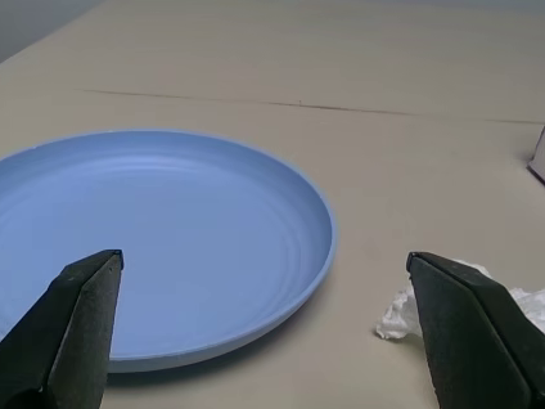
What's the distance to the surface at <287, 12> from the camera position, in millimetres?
Roughly 842 millimetres.
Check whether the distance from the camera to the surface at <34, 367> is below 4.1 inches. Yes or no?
Yes.
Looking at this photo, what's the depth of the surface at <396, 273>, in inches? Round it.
Roughly 10 inches.
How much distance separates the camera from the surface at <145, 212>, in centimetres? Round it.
Roughly 27 centimetres.
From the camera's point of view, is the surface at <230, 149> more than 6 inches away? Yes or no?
Yes.
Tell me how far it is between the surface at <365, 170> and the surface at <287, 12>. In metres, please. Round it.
Roughly 0.57 metres.
